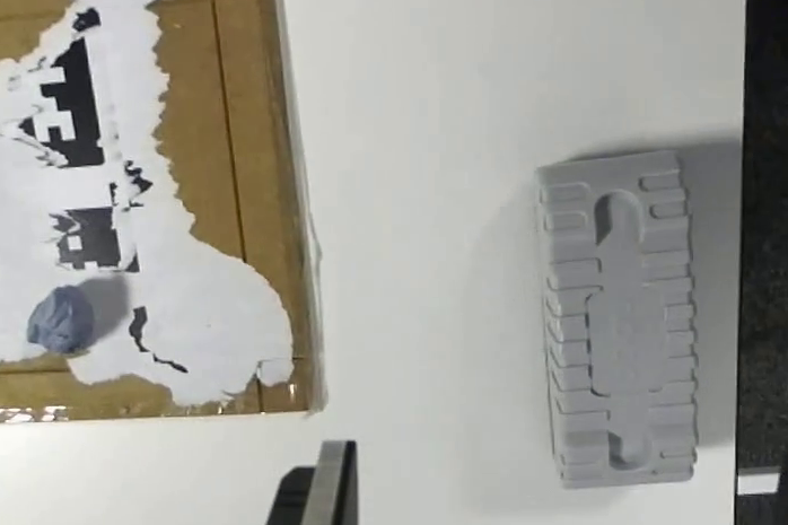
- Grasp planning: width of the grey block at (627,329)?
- approx. 5.7 centimetres
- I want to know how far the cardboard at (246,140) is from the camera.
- approx. 36.1 centimetres
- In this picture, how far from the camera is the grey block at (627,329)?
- approx. 31.9 centimetres
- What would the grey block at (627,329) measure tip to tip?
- approx. 13.4 centimetres
